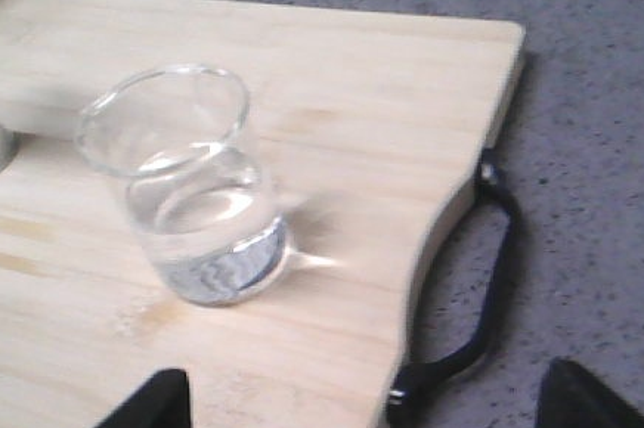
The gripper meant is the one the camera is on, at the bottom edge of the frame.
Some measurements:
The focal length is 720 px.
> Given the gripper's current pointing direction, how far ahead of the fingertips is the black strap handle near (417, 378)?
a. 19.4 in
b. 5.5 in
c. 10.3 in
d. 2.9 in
d. 2.9 in
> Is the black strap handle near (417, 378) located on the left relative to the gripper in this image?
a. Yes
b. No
b. No
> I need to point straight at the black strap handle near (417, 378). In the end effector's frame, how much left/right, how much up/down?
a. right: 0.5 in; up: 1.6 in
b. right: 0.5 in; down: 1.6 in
b. right: 0.5 in; down: 1.6 in
